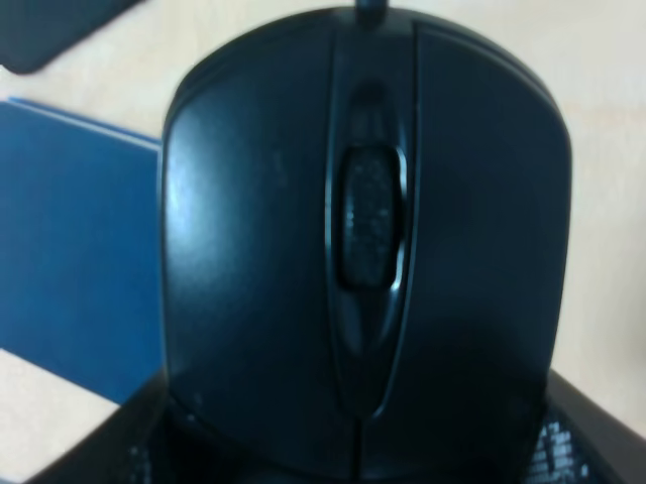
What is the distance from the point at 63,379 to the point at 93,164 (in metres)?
0.136

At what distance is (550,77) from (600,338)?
10.9cm

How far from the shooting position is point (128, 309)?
0.326m

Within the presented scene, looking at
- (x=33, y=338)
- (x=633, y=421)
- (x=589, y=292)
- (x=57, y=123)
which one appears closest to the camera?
(x=633, y=421)

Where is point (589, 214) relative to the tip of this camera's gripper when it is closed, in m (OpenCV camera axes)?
(0.101, -0.043, 0.121)

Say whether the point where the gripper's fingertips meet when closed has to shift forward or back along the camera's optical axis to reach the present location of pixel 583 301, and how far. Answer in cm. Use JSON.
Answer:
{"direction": "forward", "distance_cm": 13.3}

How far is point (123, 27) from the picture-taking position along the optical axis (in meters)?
0.291

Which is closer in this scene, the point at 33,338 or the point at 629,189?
the point at 629,189

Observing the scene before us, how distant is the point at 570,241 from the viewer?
0.809 ft

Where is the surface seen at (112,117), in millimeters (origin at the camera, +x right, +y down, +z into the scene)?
(-104, -64, 307)

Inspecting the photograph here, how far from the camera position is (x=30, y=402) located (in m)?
0.380

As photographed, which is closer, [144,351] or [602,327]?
[602,327]

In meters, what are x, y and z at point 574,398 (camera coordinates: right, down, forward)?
(0.046, 0.028, 0.111)

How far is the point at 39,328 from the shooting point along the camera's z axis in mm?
355

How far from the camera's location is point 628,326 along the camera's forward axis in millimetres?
249

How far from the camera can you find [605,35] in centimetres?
22.0

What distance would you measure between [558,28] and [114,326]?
0.258m

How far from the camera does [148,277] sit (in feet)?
1.033

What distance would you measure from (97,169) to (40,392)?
0.154 m

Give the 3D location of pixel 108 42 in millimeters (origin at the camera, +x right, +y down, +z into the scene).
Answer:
(-103, -98, 297)

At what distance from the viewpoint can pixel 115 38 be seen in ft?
0.967

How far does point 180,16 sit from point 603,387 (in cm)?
24.3

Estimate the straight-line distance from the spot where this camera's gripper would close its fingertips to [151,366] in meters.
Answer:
0.236

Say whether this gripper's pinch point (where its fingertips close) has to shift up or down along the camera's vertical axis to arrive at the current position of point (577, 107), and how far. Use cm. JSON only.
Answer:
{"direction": "up", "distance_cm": 8.3}

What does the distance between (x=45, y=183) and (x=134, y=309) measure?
0.081 meters

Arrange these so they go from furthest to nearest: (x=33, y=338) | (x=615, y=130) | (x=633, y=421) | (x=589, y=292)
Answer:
(x=33, y=338) → (x=589, y=292) → (x=615, y=130) → (x=633, y=421)

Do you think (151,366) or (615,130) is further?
(151,366)
